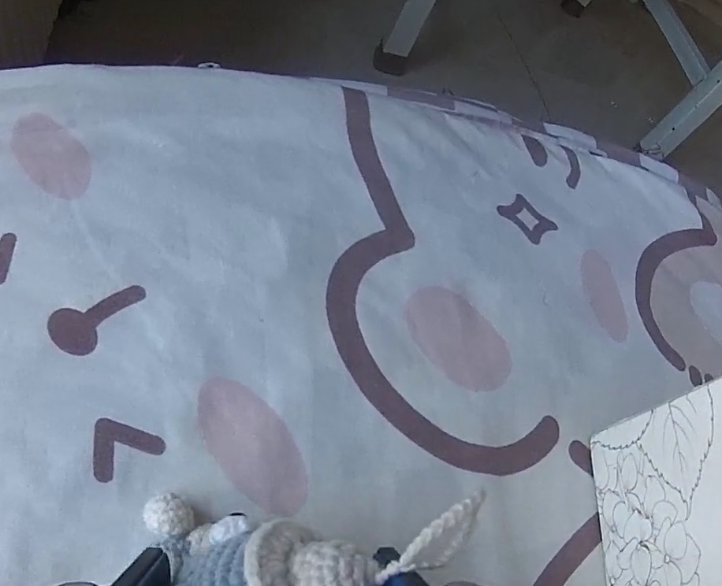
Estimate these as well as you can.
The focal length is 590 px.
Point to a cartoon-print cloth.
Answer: (113, 322)
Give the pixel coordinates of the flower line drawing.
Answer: (660, 539)
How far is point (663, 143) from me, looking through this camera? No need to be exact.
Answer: 25 inches
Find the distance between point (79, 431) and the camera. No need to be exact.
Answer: 7 inches
